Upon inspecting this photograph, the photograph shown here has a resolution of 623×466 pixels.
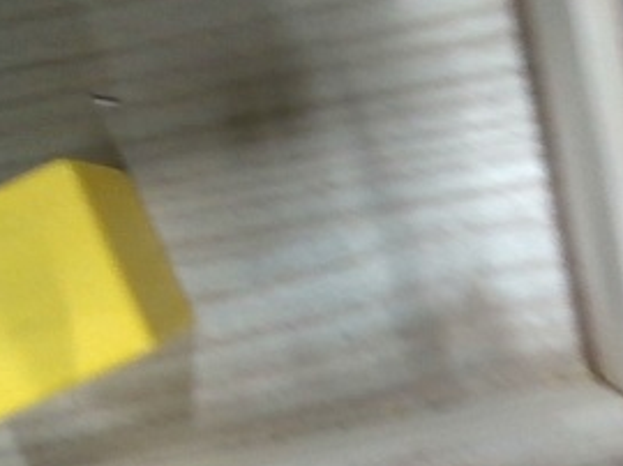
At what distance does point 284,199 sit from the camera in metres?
0.24

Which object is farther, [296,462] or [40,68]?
[40,68]

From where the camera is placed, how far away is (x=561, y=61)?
20.7 cm

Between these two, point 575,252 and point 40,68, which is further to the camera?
point 40,68

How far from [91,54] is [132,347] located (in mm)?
88

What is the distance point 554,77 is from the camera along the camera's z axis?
0.21 m

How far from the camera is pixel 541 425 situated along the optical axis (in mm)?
203

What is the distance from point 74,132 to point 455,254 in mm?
107

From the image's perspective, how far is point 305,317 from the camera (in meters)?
0.24

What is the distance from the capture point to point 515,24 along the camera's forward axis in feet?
0.76

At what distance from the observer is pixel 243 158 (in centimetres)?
24.1

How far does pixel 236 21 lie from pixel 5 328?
9.8 cm

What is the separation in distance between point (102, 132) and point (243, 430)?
8.8 centimetres

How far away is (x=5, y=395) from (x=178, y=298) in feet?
0.16

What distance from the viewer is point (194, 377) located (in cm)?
24.3

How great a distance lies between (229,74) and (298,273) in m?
0.06

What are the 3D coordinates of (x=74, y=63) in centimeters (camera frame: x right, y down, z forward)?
(-6.2, -4.5, 24.7)

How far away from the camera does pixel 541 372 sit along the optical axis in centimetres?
23.1

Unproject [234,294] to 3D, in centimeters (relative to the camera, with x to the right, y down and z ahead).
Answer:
(-2.0, 1.7, 24.2)

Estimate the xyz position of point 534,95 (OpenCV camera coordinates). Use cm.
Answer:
(5.8, -3.5, 23.0)
